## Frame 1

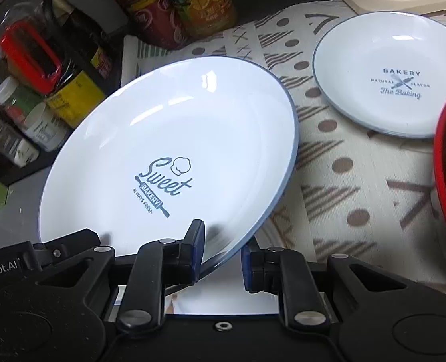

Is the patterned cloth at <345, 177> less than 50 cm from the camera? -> Yes.
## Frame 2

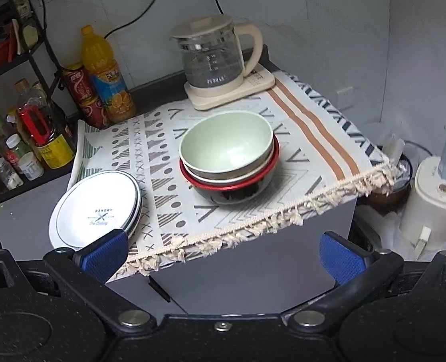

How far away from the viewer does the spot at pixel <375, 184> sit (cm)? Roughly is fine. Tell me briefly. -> Close to 50 cm.
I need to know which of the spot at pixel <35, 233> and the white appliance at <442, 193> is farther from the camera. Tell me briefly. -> The white appliance at <442, 193> is the more distant one.
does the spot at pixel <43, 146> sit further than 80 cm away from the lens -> No.
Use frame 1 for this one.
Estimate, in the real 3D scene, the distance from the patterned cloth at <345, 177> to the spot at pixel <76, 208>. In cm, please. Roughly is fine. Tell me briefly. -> It's about 21 cm.
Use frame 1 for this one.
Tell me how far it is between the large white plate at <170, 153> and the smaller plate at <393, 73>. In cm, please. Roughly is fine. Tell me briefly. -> 23 cm or so.
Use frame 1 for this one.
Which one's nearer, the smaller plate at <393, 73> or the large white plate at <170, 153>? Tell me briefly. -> The large white plate is in front.
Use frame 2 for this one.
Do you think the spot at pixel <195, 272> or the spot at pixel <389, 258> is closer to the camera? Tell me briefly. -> the spot at pixel <389, 258>
